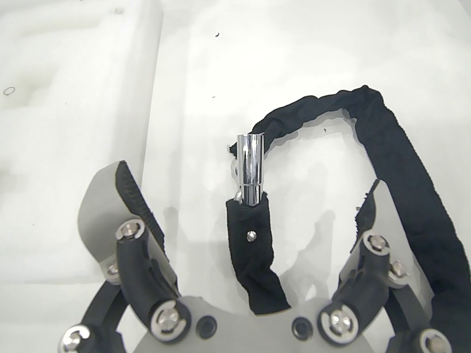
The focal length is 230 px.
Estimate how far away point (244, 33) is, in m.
0.26
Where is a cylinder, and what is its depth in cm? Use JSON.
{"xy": [251, 146], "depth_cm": 15.0}
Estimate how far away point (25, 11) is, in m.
0.22
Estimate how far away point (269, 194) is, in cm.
18.0
